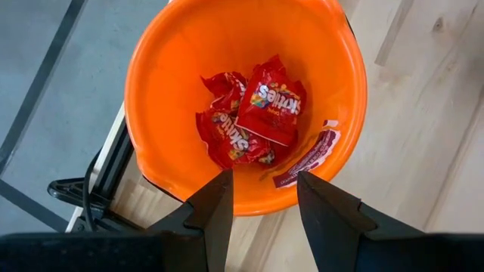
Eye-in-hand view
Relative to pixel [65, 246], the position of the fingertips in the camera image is higher.
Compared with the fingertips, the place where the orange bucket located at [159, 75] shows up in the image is higher.
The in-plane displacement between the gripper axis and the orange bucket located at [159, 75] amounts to 0.079 meters to the left and 0.035 meters up.
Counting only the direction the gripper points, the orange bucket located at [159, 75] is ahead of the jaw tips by 0.106 meters.
